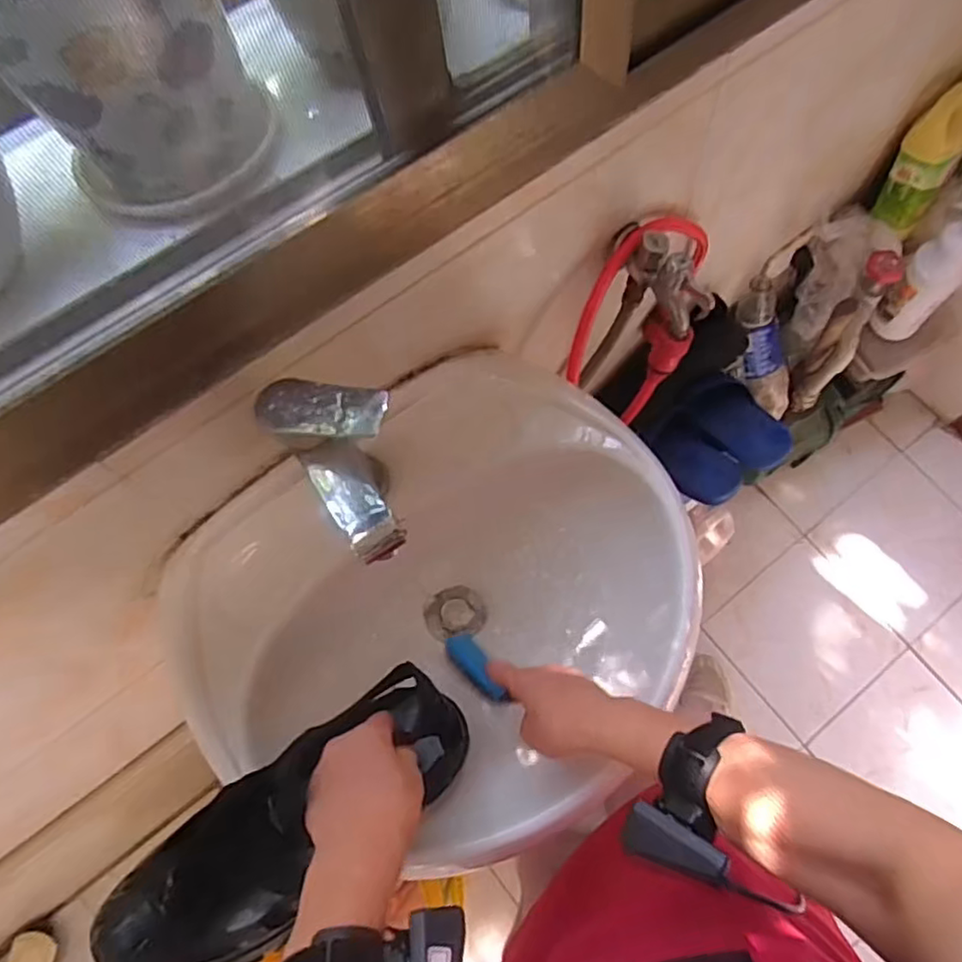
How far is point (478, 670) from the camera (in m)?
0.580
